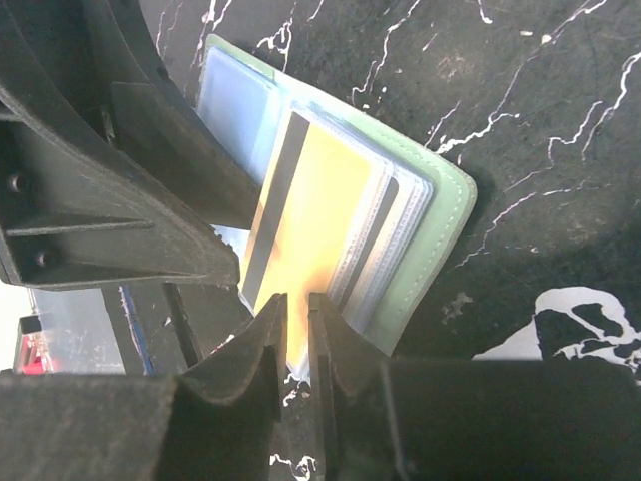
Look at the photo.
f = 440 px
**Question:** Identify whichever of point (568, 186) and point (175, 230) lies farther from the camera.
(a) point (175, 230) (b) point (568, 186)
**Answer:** (a) point (175, 230)

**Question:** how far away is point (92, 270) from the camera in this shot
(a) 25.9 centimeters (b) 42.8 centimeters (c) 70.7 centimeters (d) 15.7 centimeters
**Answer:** (d) 15.7 centimeters

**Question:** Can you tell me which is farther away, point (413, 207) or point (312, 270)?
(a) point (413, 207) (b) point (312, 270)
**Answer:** (b) point (312, 270)

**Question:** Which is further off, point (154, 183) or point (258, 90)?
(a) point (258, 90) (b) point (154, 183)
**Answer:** (a) point (258, 90)

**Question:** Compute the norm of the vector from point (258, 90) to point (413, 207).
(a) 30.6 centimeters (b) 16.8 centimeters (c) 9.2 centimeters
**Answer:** (c) 9.2 centimeters

